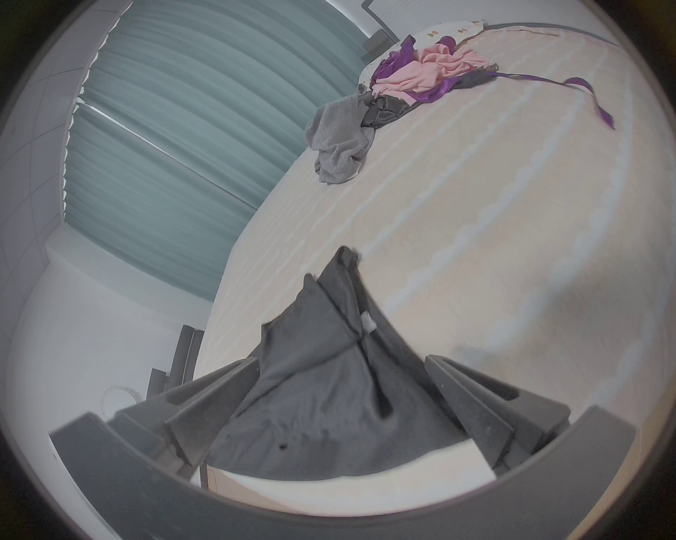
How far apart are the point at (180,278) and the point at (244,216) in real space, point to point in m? 1.31 metres
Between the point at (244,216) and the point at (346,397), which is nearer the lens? the point at (346,397)
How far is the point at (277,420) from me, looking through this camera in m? 0.17 metres
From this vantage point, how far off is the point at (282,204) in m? 0.67 metres
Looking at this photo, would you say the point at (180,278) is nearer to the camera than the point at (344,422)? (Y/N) N
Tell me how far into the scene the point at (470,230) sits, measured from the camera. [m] 0.13 metres
